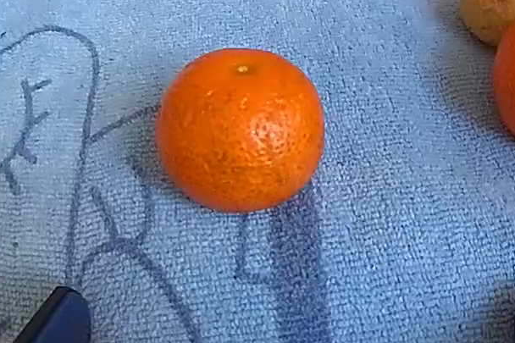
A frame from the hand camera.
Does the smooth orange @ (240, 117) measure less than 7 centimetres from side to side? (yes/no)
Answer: yes
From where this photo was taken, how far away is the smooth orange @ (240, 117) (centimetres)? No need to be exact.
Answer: 11 centimetres
